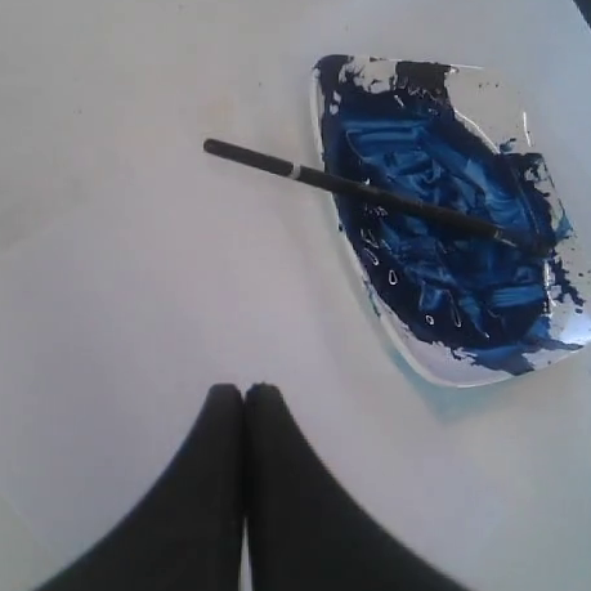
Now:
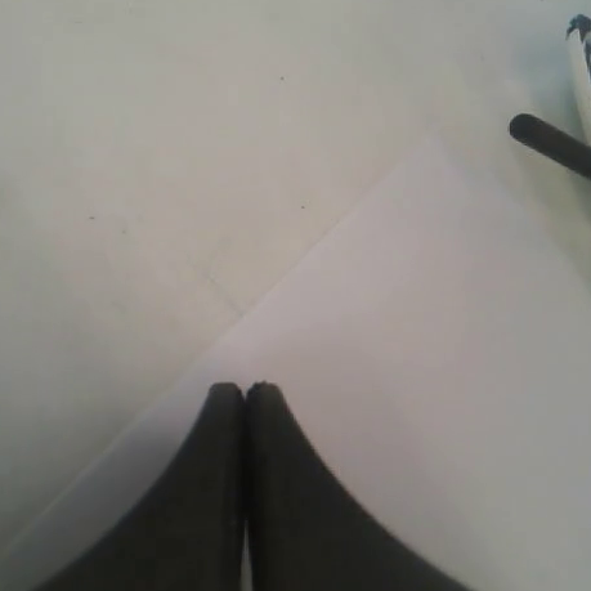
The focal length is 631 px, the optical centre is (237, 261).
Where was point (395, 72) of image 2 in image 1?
[172, 100]
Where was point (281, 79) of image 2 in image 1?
[76, 111]
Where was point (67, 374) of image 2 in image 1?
out of view
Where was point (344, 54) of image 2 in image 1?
[131, 91]
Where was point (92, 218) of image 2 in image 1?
out of view
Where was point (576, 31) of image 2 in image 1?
[317, 70]
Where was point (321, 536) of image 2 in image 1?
on the gripper
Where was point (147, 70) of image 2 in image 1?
out of view
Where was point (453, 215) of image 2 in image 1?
[185, 193]
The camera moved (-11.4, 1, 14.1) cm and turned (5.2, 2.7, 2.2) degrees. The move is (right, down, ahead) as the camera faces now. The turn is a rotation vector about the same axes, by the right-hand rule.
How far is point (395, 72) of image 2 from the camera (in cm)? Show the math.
Match in image 1: (172, 100)
Lens distortion: small
Corrected for the turn = (172, 100) rotated by (-5.2, -2.7, -2.2) degrees = (138, 162)
Parallax in x = 138 - 395 = -257 px
Pixels from centre = 138 - 237 = -99 px
Depth = (focal length × move right - pixels from centre × move ahead) / parallax = (631 × (-11.4) - (-99) × 14.1) / (-257) = (-7193.4 - (-1395.9)) / (-257) = -5797.5 / (-257) = 22.6 cm
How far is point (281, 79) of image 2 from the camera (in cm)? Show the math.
Match in image 1: (76, 111)
Lens distortion: small
Corrected for the turn = (76, 111) rotated by (-5.2, -2.7, -2.2) degrees = (42, 176)
Parallax in x = 42 - 281 = -239 px
Pixels from centre = 42 - 237 = -195 px
Depth = (focal length × move right - pixels from centre × move ahead) / parallax = (631 × (-11.4) - (-195) × 14.1) / (-239) = (-7193.4 - (-2749.5)) / (-239) = -4443.9 / (-239) = 18.6 cm
